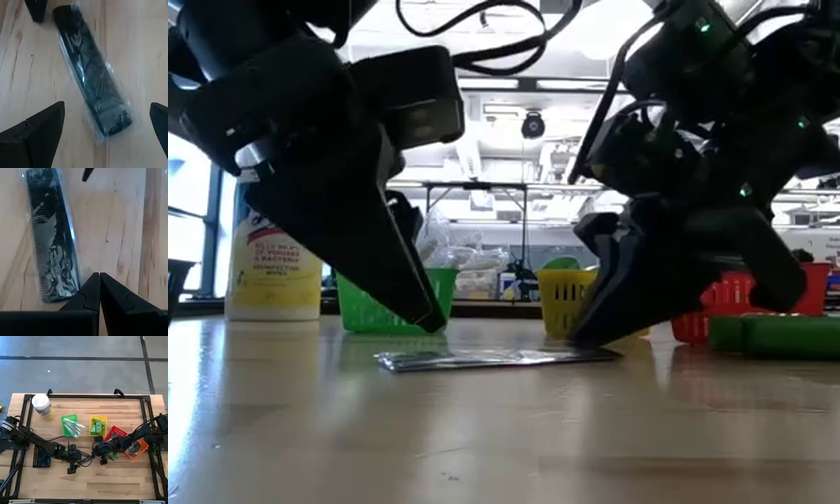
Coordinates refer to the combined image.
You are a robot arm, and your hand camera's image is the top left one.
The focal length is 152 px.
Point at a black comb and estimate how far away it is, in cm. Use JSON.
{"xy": [92, 83], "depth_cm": 12.5}
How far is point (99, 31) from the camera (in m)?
0.141
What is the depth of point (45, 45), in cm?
13.1
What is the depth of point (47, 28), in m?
0.136
